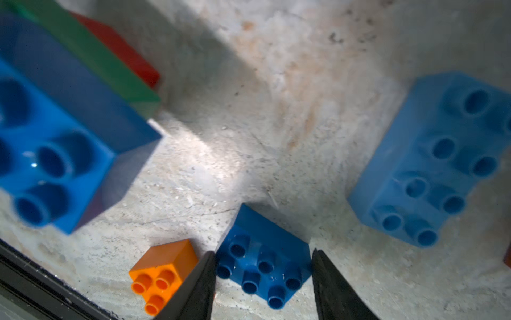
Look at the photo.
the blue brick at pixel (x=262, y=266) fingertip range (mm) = 5
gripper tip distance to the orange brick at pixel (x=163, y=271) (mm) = 58
